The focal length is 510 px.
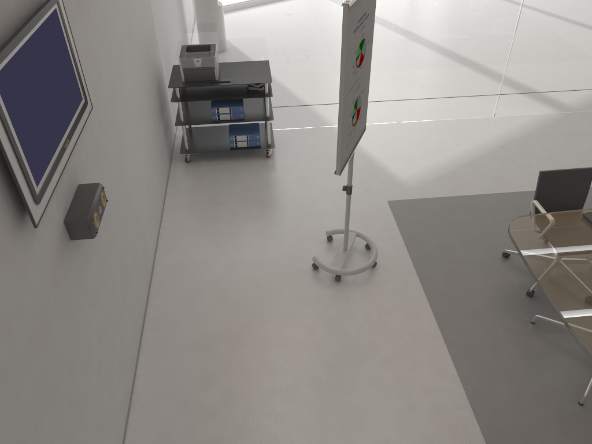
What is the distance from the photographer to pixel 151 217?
13.9 ft

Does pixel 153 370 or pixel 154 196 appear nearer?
pixel 153 370

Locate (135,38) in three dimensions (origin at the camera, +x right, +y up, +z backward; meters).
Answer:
(-1.29, 1.48, -4.13)

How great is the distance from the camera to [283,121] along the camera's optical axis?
587 cm

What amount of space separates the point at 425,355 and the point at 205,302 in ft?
5.35

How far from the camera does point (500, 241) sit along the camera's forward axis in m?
4.34

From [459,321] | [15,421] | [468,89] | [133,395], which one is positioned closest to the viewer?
[15,421]

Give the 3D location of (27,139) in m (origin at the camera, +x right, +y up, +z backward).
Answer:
(-0.99, 0.31, -1.90)

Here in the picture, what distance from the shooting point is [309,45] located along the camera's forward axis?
5.36m

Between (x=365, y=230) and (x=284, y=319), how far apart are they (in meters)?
1.21

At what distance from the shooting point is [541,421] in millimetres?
3064

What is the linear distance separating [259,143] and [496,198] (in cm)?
240

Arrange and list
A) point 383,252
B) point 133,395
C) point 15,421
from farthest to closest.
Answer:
1. point 383,252
2. point 133,395
3. point 15,421

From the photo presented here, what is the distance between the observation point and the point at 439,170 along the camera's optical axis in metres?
5.22

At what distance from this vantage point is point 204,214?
469 centimetres

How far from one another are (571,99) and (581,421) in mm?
4296

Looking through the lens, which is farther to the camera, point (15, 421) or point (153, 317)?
point (153, 317)

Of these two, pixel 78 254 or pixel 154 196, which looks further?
pixel 154 196

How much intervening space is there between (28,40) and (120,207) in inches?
58.2

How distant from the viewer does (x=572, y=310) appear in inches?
110

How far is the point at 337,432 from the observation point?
303cm

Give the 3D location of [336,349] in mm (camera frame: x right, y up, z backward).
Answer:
(278, -870, -3500)

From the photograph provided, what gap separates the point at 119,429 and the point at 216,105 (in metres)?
3.19
